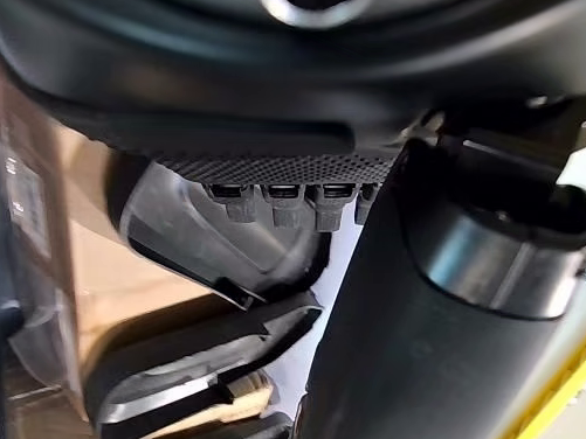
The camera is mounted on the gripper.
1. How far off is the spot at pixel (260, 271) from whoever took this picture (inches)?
Its depth is about 15 inches.
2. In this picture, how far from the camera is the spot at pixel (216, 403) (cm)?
41 centimeters or so.
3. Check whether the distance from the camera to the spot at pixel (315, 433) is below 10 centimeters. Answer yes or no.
yes
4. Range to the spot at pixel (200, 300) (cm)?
Around 37 centimeters.
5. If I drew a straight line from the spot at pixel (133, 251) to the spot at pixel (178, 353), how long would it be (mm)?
About 118 millimeters.
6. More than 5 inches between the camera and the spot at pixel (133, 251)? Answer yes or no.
yes
